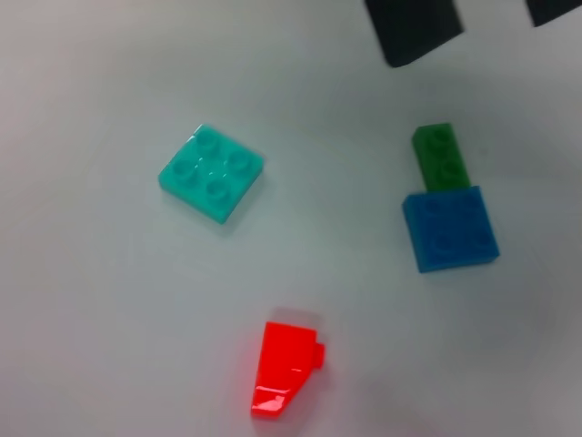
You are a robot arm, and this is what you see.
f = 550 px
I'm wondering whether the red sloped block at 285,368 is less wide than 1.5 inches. Yes.
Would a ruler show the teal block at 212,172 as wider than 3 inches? No.
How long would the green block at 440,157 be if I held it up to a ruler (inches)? 1.2 inches.
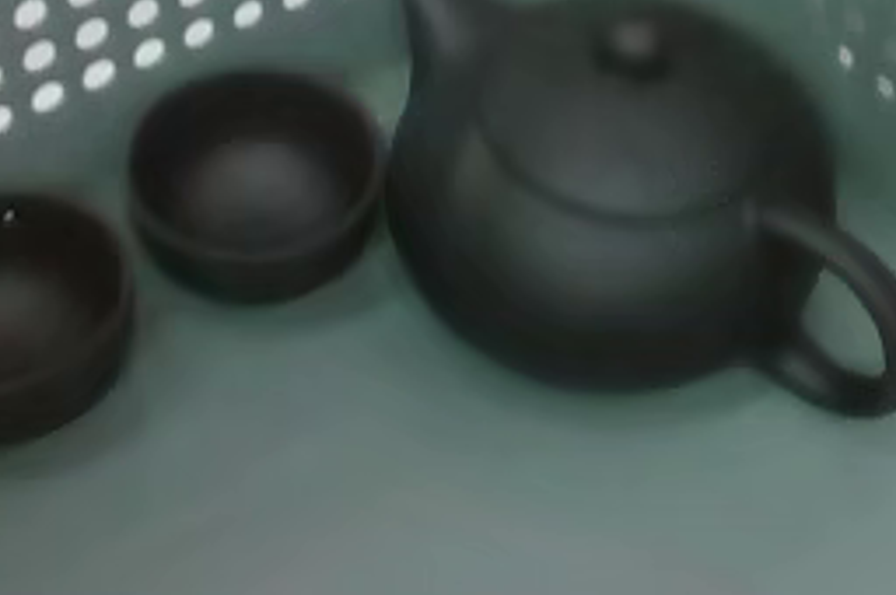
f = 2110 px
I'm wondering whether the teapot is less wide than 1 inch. No.
